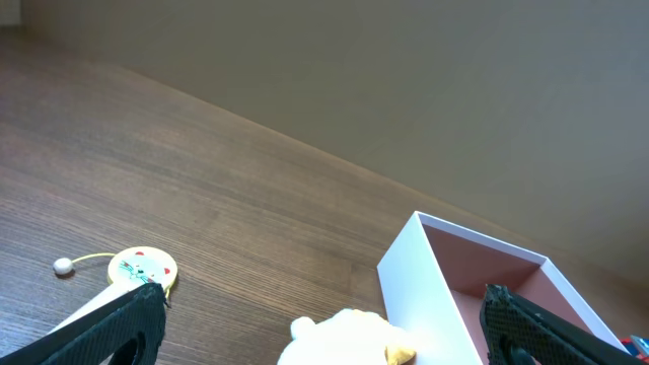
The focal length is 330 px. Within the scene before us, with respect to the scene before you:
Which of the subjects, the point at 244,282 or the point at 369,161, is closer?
the point at 244,282

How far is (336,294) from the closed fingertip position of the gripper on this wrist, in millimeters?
255

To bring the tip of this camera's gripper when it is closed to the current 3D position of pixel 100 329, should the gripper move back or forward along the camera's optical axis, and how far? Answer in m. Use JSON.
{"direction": "back", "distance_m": 0.027}

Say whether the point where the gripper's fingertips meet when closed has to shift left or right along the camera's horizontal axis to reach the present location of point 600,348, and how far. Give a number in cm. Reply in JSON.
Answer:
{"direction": "right", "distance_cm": 5.2}

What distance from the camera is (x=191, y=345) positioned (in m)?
0.24

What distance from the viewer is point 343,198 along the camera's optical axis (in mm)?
507

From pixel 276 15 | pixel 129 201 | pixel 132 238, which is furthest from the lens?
pixel 276 15

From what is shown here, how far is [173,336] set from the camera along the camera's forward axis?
23.9 centimetres

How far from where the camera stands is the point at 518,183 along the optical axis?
25.14 inches

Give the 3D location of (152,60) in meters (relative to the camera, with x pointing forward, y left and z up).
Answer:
(0.566, 0.301, 0.213)

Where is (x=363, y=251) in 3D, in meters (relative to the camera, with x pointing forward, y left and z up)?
(0.414, -0.047, -0.086)

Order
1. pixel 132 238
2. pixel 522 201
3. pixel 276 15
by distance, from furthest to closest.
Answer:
pixel 522 201, pixel 276 15, pixel 132 238

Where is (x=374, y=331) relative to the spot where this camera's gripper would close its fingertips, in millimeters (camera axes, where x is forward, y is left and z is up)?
(142, -36, -73)

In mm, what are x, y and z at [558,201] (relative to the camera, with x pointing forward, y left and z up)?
(653, -464, -36)

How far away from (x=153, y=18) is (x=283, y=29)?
21.4 centimetres

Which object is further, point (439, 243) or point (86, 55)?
point (86, 55)

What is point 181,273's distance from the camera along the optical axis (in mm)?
285

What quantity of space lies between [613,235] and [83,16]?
1.09 meters

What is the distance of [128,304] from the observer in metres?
0.08

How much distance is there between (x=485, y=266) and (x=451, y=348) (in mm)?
195

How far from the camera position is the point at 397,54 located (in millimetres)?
538

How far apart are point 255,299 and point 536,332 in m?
0.26

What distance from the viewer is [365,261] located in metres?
0.40

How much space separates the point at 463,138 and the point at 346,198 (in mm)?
261

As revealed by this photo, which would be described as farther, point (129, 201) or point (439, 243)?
point (439, 243)

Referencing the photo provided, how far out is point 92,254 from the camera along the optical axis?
0.27 meters

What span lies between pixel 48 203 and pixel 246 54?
0.37 m
